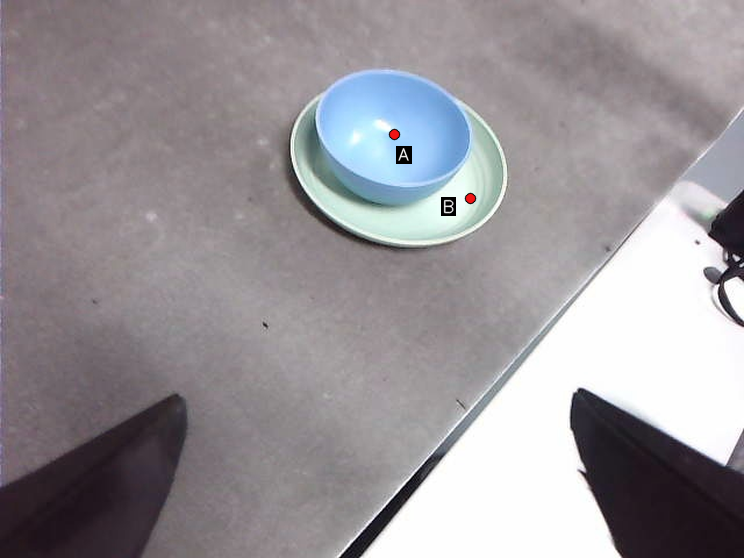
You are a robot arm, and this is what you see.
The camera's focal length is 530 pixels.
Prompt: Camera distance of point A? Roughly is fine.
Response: 0.51 m

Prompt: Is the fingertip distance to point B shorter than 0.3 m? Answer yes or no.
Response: no

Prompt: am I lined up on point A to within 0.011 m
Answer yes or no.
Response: no

